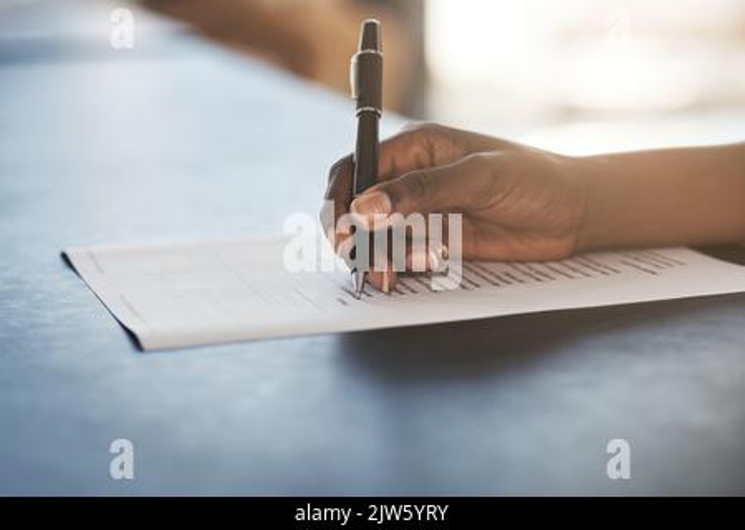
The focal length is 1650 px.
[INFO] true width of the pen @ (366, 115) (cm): 1.1
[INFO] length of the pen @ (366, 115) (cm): 13.5
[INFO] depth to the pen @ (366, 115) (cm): 80.5
